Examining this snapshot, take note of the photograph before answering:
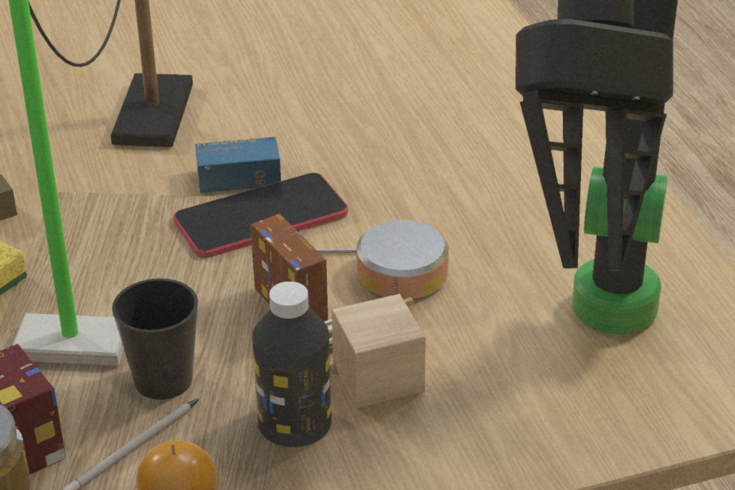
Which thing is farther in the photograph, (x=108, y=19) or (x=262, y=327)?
(x=108, y=19)

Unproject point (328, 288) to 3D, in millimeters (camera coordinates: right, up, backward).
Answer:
(-36, -40, -1468)

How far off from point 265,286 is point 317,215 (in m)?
0.13

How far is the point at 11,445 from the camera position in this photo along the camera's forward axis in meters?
1.14

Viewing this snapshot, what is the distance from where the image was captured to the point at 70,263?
1499 millimetres

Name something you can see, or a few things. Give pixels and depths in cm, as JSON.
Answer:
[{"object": "can", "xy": [402, 259], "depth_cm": 144.4}, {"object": "box", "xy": [288, 262], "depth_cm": 137.6}]

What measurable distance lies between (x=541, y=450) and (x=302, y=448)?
195 mm

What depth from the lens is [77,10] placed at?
1.90 metres

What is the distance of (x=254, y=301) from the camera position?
4.761 ft

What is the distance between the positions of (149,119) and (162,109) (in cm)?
2.2

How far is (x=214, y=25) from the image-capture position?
1868mm

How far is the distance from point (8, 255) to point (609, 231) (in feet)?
2.13

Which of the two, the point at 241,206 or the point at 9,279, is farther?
the point at 241,206

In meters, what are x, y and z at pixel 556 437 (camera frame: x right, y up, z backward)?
(0.156, -0.158, -1.307)

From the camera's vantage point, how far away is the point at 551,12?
3.23 m

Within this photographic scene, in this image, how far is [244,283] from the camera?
1472 millimetres

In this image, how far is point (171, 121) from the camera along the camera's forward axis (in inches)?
65.76

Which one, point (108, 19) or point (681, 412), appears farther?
point (108, 19)
